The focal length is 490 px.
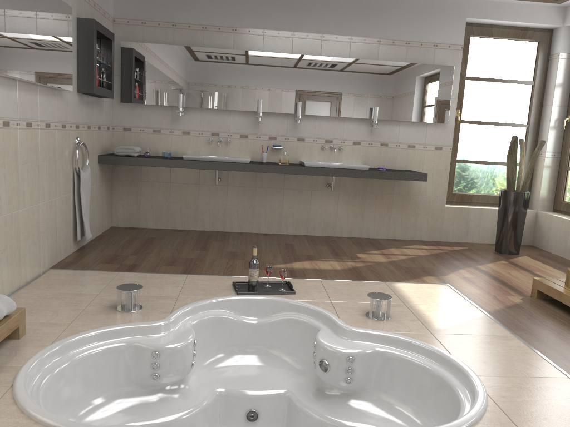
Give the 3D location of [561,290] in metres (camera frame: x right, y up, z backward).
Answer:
(1.88, -0.53, -3.36)

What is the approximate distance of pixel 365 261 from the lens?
174 inches

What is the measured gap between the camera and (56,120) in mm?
3627

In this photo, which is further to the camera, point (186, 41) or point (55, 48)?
point (186, 41)

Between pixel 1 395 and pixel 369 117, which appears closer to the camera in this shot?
pixel 1 395

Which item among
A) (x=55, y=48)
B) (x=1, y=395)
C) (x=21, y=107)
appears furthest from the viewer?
(x=55, y=48)

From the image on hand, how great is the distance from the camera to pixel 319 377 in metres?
2.90

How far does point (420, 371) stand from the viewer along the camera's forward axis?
2.56 metres

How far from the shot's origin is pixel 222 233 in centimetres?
525

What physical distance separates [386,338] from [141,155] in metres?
3.39

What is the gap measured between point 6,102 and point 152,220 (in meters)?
2.54

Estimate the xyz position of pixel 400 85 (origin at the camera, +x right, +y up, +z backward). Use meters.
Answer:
(1.21, 1.35, -5.18)

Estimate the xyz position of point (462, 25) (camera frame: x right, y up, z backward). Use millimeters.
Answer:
(1871, 1982, -5209)

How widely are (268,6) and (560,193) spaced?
3752 millimetres

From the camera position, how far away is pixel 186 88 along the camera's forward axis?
5.03m

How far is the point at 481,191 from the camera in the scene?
5706mm

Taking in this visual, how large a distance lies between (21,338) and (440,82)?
4.50 meters

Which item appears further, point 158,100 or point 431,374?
point 158,100

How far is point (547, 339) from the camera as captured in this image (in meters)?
2.84

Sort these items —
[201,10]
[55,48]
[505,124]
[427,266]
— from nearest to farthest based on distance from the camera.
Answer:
[55,48] → [427,266] → [201,10] → [505,124]

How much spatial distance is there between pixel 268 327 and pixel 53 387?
4.39 ft

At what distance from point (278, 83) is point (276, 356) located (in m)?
2.97

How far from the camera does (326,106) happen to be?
203 inches
